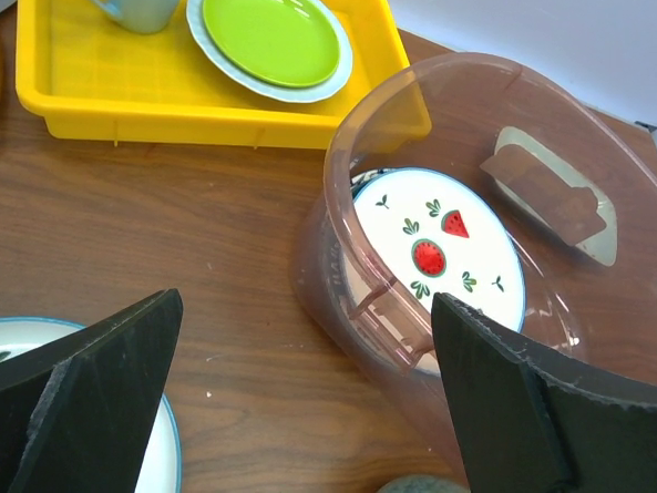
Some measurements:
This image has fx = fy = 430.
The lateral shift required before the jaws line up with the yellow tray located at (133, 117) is 5.6 in left.
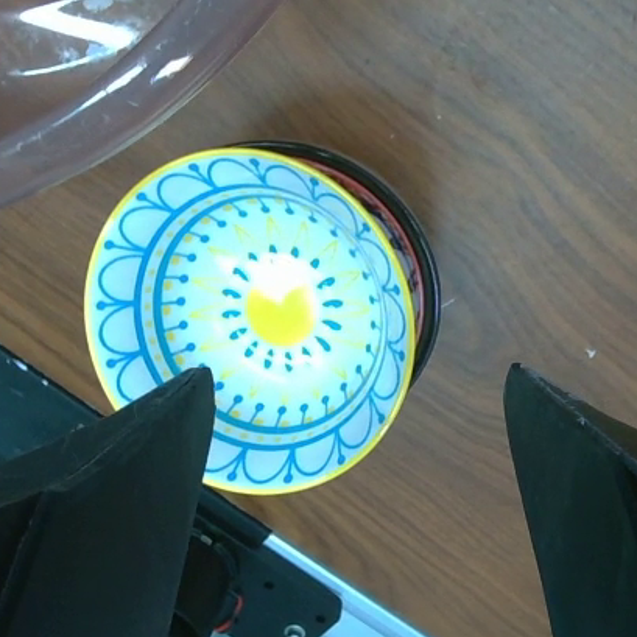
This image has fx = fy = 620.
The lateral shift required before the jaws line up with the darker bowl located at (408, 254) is 0.7 in right.
